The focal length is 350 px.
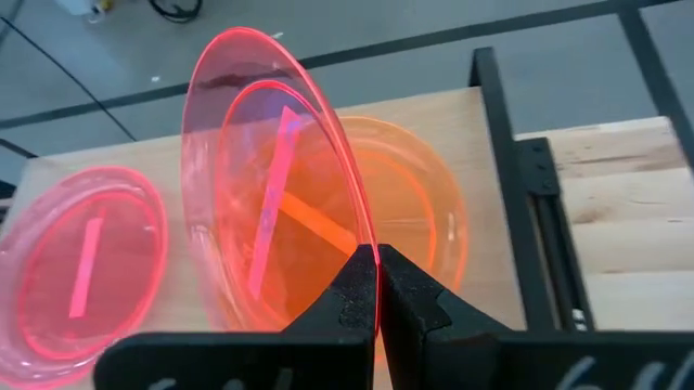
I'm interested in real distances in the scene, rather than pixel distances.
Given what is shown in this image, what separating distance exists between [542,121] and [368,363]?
4.719 ft

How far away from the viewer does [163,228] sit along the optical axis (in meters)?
0.259

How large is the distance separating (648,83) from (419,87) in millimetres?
788

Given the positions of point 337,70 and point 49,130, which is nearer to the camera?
point 337,70

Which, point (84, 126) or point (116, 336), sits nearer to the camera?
point (116, 336)

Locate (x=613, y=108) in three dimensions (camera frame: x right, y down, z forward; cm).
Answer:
(93.2, -30.8, 120.4)

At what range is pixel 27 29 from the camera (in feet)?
8.110

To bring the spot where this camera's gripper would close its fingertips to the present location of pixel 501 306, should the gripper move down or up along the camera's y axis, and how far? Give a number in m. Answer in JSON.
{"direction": "down", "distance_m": 0.039}

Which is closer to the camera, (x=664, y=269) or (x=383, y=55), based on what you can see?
(x=664, y=269)

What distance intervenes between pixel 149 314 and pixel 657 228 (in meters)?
0.418

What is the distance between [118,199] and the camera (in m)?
0.278

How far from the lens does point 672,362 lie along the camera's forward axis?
0.118ft

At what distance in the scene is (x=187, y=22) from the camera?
2030mm

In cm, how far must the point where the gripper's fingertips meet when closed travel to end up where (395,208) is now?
11.2

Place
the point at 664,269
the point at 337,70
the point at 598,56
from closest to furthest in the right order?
1. the point at 664,269
2. the point at 598,56
3. the point at 337,70

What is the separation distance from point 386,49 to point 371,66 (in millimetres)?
111

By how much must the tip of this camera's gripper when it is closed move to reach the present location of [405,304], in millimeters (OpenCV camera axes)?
(2, 3, -38)

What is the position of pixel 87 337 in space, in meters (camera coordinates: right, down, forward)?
(-0.177, 0.096, 0.240)

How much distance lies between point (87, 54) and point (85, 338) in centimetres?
259.1

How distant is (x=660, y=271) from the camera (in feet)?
0.967

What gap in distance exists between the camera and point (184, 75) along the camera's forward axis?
6.048 feet

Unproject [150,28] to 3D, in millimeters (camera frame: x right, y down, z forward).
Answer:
(-1171, -1022, 2104)

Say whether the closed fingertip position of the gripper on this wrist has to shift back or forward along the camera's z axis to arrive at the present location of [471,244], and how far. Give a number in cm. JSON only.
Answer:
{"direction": "forward", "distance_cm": 9.2}

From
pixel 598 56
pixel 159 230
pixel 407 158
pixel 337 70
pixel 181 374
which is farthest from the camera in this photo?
pixel 337 70

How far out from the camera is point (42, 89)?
2135mm

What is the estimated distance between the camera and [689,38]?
1.236 metres

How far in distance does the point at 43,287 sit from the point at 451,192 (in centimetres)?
30.8
